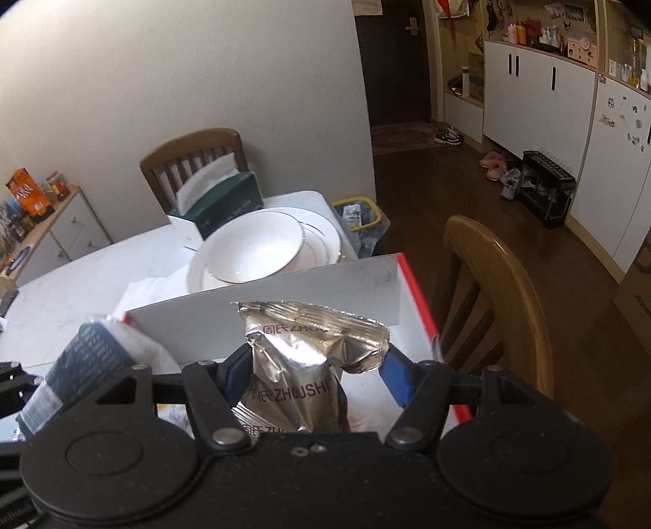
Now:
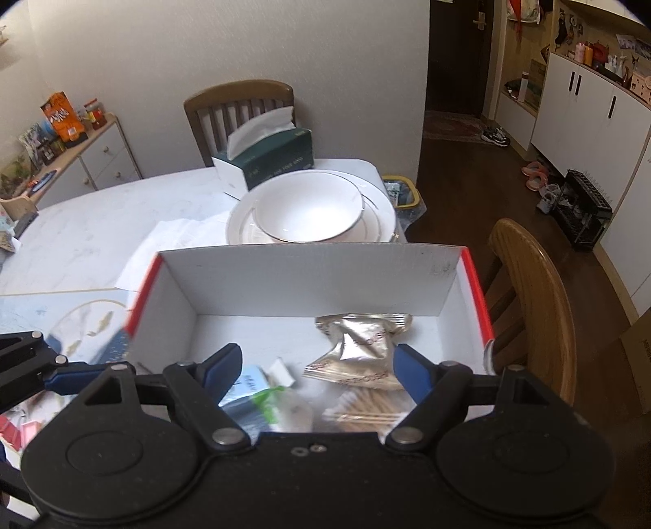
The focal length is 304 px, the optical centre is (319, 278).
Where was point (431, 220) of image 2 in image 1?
[401, 233]
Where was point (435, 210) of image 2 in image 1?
[404, 222]
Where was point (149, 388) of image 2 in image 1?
on the gripper
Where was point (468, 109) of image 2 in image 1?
[417, 116]
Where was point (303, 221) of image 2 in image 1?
[252, 261]
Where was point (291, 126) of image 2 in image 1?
[235, 172]
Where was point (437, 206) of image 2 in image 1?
[405, 219]
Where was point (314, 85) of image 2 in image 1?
[260, 125]
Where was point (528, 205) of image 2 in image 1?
[494, 196]
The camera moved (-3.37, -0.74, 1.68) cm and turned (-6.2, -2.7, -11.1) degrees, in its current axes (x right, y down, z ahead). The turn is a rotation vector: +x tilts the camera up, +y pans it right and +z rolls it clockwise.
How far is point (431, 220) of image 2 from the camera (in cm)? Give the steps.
Same point in image 1: (401, 233)
Lens distortion: too large to triangulate
Depth by eye: about 151.0 cm
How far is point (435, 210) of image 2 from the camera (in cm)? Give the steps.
Same point in image 1: (404, 222)
Lens distortion: too large to triangulate
Depth by eye: about 156.2 cm
